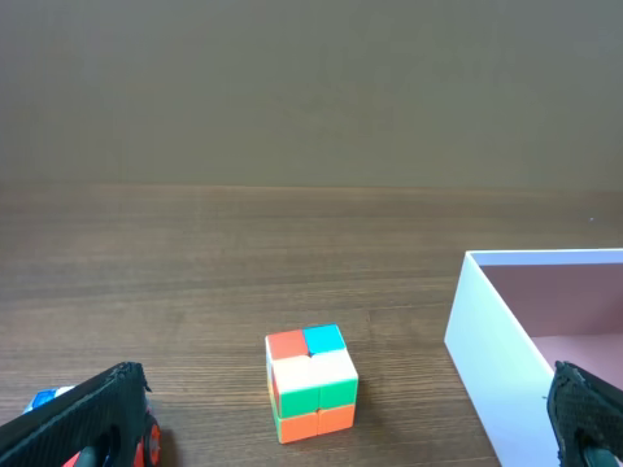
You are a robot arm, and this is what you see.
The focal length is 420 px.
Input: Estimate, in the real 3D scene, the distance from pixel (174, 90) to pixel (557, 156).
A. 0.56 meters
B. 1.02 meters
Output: A
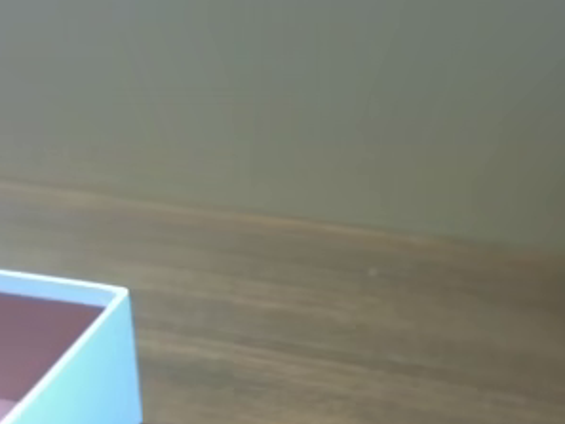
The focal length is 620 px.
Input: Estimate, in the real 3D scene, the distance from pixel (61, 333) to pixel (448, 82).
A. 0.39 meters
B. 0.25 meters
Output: A
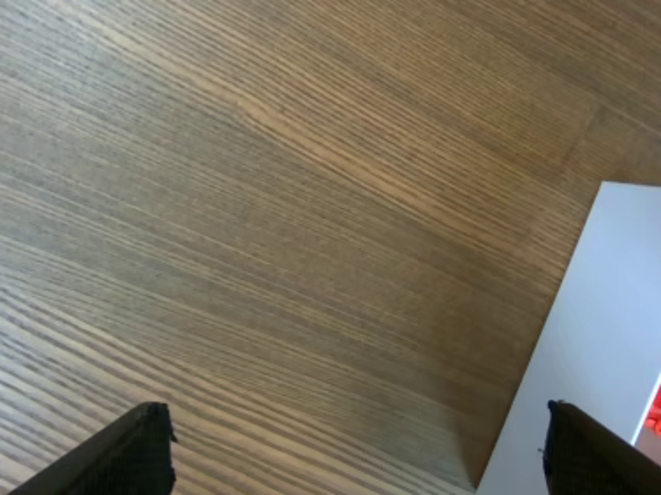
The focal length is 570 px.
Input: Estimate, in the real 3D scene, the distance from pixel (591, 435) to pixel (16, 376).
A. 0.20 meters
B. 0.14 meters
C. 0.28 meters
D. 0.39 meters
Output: C
